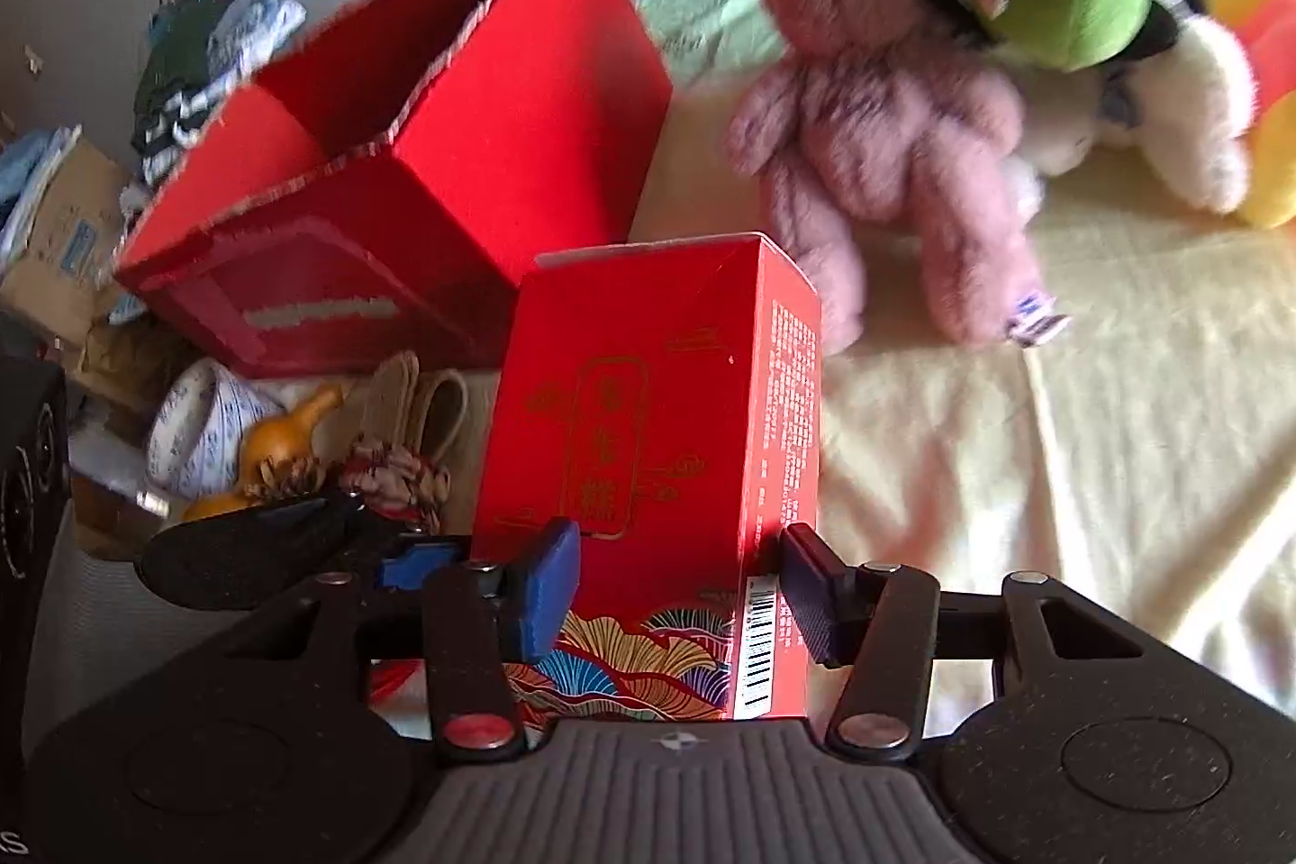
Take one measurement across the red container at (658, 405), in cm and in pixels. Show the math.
Real span ≈ 7.2 cm
Opposite edges: (483, 478), (817, 478)
Apparent span = 817 - 483 = 334 px
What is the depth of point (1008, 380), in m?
0.193
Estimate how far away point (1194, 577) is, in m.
0.141
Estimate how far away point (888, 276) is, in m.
0.228
